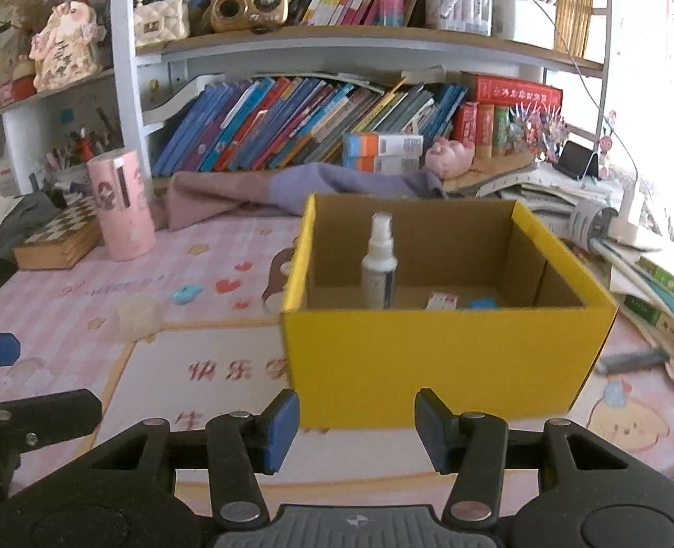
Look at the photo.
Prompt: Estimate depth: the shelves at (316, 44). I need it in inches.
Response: 27.4 inches

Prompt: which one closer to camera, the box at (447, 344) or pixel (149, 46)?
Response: the box at (447, 344)

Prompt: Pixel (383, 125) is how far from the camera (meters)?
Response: 0.739 meters

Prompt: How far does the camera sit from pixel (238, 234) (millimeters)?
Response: 612 millimeters

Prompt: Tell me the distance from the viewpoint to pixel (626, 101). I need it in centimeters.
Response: 86.5 centimeters

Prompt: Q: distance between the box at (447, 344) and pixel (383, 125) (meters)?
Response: 0.601 meters

